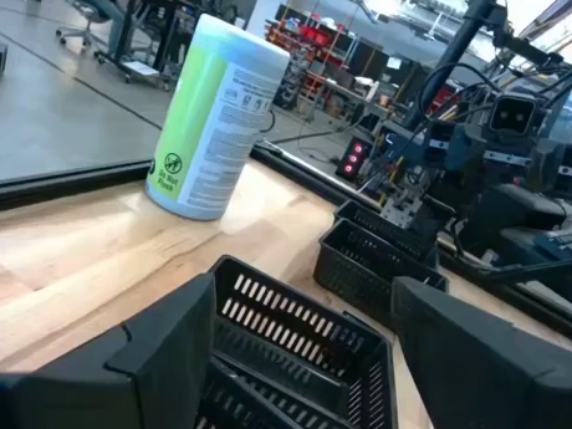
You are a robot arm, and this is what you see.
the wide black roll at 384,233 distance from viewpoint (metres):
not in frame
tray (x, y):
290,355
